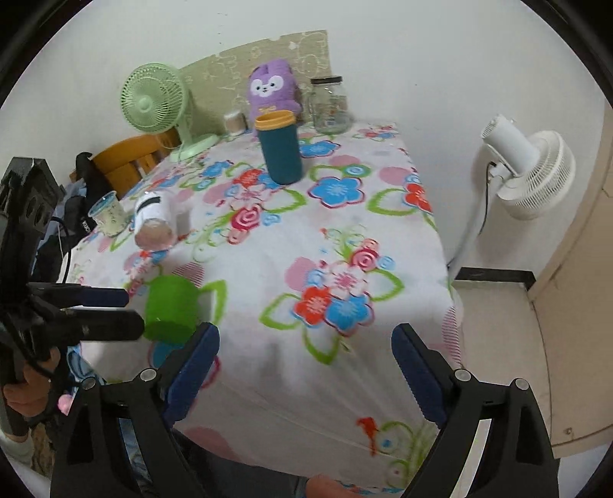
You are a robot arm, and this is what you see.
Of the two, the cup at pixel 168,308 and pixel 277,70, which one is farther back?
pixel 277,70
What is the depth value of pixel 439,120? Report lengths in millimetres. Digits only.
510
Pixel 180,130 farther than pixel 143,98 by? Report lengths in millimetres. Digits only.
180
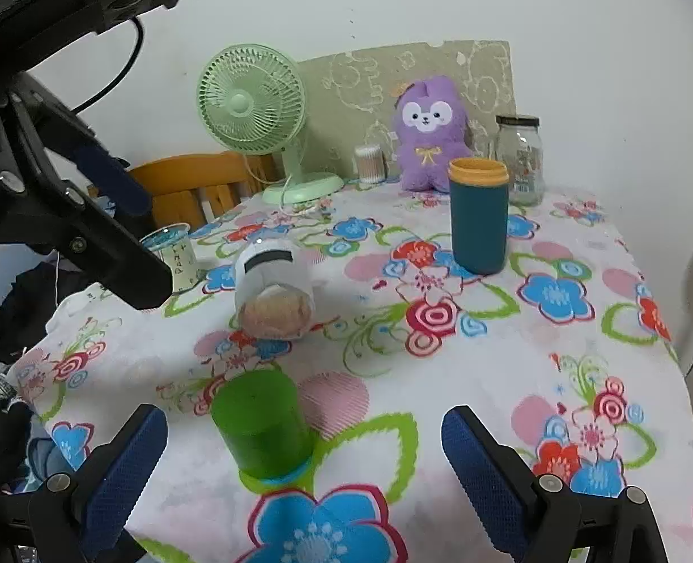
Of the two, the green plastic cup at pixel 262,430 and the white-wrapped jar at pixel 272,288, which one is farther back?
white-wrapped jar
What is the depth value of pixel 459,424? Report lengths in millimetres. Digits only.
98
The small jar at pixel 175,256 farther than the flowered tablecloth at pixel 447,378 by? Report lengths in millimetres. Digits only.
150
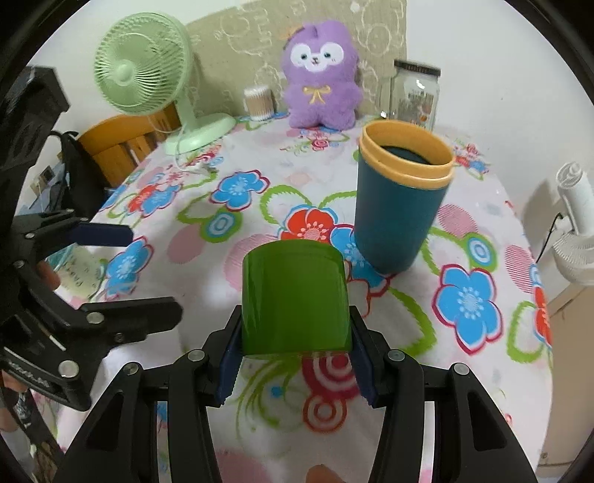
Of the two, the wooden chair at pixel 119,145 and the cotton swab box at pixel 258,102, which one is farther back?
wooden chair
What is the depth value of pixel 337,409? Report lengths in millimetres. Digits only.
127
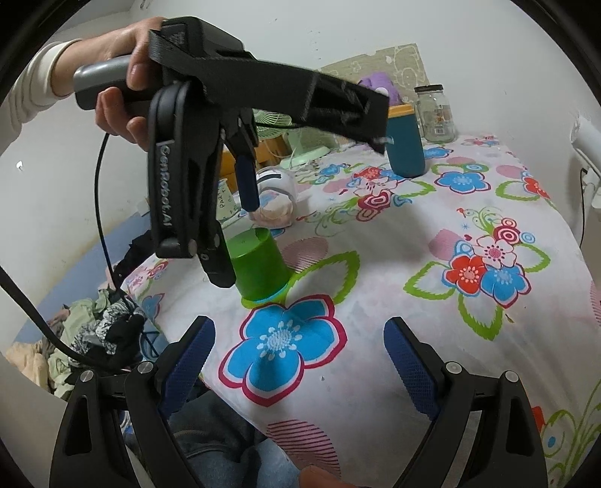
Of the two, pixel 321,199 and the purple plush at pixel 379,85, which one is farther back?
purple plush at pixel 379,85
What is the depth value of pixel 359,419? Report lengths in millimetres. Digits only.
90
